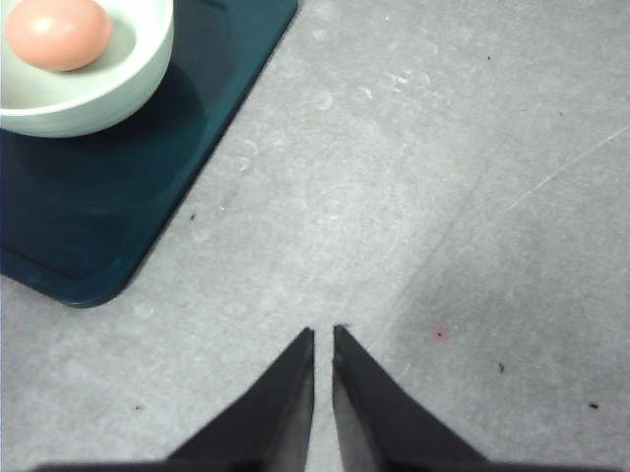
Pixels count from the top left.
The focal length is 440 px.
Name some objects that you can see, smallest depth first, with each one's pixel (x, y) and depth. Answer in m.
1. light green bowl: [96, 96], 0.214 m
2. orange egg: [47, 34], 0.245 m
3. dark tray: [79, 215], 0.255 m

